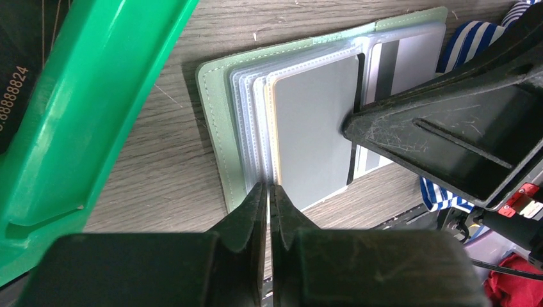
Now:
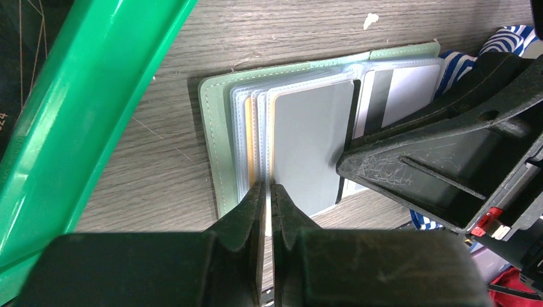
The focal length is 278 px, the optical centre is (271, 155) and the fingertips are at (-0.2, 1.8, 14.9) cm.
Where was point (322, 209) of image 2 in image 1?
[338, 187]
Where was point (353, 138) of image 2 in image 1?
[363, 104]
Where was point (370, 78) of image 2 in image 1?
[377, 51]
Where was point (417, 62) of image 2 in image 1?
[424, 30]
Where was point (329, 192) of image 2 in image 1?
[341, 170]
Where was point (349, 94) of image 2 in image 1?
[354, 70]
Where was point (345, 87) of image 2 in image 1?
[349, 64]
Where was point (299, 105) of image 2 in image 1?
[301, 87]
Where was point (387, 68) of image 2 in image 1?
[394, 38]
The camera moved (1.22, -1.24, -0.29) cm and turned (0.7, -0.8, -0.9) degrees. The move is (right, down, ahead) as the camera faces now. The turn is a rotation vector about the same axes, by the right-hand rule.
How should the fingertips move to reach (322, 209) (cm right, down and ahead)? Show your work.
Match in image 1: (338, 187)
Lens distortion: small
With the camera's turn undone = (338, 187) rotated by (-0.7, 0.8, 0.9) degrees = (342, 192)
Parallax in x = 342 - 322 = 20 px
Pixels from centre = 342 - 271 = 71 px
Depth = (focal length * move right - pixels from centre * move ahead) / parallax = (278 * 1.22 - 71 * (-0.29)) / 20 = (339.16 - (-20.59)) / 20 = 359.75 / 20 = 18.0 cm
Right of the camera = (x - centre x) * depth / focal length = (322 - 271) * 18.0 / 278 = 3.3 cm
Down from the camera = (y - centre y) * depth / focal length = (209 - 155) * 18.0 / 278 = 3.5 cm
From the fingertips = (right, down, depth) - fingertips = (3.3, 3.5, 18.0) - (-0.2, 1.8, 14.9) = (3.5, 1.7, 3.1) cm
Between the fingers? no
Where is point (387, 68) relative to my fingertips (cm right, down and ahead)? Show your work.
Match in image 1: (394, 38)
Lens distortion: small
With the camera's turn undone = (394, 38) rotated by (-0.7, 0.8, 0.9) degrees = (400, 43)
Parallax in y = 43 - 68 = -25 px
Pixels from centre = 43 - 155 = -112 px
Depth = (focal length * move down - pixels from centre * move ahead) / parallax = (278 * (-1.24) - (-112) * (-0.29)) / (-25) = (-344.72 - 32.48) / (-25) = -377.2 / (-25) = 15.1 cm
Right of the camera = (x - centre x) * depth / focal length = (387 - 271) * 15.1 / 278 = 6.3 cm
Down from the camera = (y - centre y) * depth / focal length = (68 - 155) * 15.1 / 278 = -4.7 cm
From the fingertips = (right, down, depth) - fingertips = (6.3, -4.7, 15.1) - (-0.2, 1.8, 14.9) = (6.5, -6.5, 0.2) cm
Between the fingers? no
